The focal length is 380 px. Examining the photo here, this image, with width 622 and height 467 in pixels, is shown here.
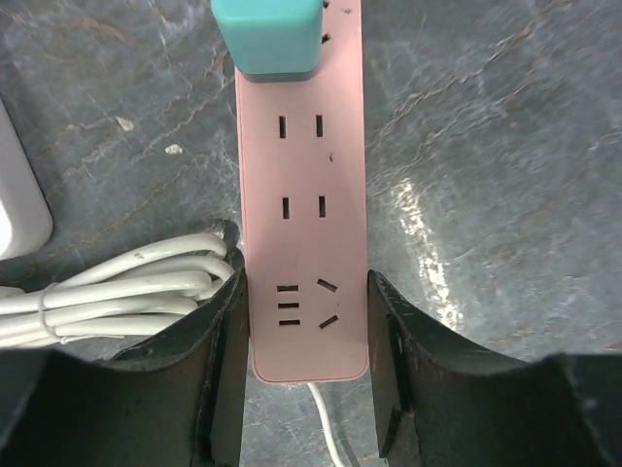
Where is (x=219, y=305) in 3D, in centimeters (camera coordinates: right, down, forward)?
(-2.8, 2.0, 10.8)

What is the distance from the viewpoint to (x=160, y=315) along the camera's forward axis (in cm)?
16.7

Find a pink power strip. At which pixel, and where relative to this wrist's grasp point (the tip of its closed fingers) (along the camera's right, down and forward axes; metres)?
(303, 215), offset (-0.003, -0.025, -0.017)

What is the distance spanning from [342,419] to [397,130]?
149 mm

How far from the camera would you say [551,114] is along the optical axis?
0.552ft

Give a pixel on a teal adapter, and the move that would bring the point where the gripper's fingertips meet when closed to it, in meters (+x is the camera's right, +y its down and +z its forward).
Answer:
(267,33), offset (-0.010, -0.067, -0.058)

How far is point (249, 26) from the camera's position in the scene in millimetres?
88

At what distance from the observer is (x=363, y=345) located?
0.141 m

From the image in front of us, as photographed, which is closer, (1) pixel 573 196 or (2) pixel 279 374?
(2) pixel 279 374

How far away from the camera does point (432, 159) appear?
0.571 ft

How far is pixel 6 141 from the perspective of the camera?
0.555 ft

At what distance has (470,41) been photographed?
16.4cm

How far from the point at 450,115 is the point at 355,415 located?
15.7cm

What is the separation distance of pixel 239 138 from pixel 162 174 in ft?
0.228

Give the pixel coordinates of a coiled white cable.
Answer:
(127,286)

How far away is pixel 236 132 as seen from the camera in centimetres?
17.5

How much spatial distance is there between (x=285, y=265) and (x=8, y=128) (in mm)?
148

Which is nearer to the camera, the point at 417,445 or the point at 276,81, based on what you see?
the point at 417,445

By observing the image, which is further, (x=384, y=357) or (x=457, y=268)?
(x=457, y=268)

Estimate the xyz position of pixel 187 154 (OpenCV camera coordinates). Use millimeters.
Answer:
(-61, -38, 178)
